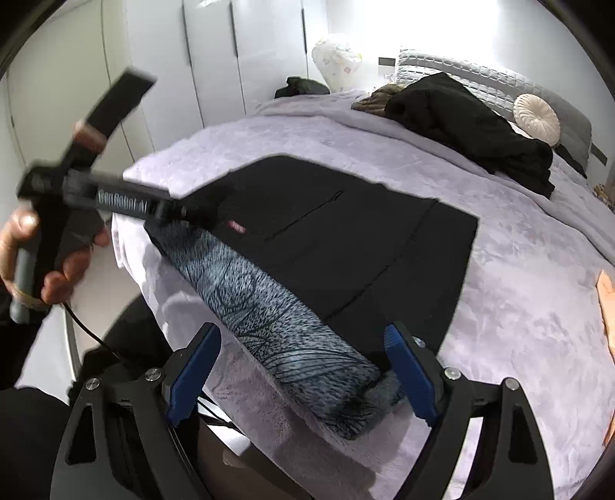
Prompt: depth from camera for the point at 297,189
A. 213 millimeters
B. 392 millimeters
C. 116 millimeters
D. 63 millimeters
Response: A

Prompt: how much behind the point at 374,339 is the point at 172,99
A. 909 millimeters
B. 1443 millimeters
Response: A

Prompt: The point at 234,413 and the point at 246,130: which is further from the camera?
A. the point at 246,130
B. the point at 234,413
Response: A

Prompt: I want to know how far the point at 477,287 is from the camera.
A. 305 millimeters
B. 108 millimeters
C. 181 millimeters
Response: C

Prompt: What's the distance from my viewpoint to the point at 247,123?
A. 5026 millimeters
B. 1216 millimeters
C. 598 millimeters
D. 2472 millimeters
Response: C

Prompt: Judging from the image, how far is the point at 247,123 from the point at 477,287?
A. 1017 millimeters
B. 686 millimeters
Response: B

